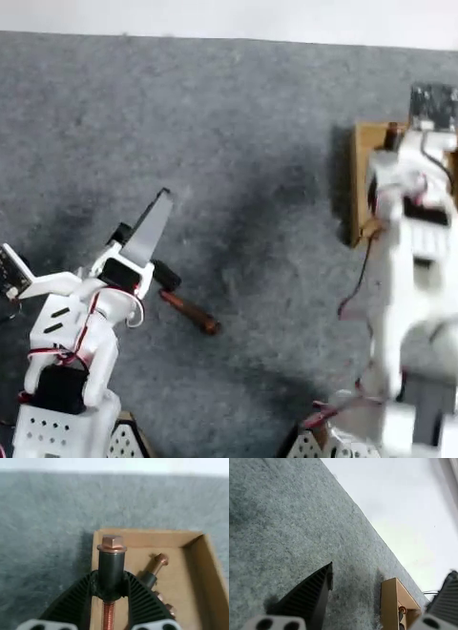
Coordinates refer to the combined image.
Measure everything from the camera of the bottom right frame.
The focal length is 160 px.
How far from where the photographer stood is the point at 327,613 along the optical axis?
24.0cm

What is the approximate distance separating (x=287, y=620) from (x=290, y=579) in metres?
0.15

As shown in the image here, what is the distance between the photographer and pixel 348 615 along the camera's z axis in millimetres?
274

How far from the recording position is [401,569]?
1.986 feet

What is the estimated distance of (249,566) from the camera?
0.588ft

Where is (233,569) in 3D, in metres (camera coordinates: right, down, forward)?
(-0.111, 0.026, 0.166)

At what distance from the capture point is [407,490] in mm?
449

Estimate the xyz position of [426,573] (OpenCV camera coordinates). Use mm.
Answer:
(331, 119, 660)

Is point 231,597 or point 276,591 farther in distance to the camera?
point 276,591

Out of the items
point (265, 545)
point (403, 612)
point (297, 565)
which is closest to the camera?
point (265, 545)

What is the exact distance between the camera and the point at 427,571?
2.127ft

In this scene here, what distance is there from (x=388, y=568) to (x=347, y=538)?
204 mm

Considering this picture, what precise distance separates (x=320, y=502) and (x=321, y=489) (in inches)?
1.54

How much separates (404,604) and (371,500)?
12.13 inches

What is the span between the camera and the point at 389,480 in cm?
43.7

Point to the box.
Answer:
[389,602]

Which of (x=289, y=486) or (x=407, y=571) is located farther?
(x=407, y=571)

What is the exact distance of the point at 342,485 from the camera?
46.3 centimetres
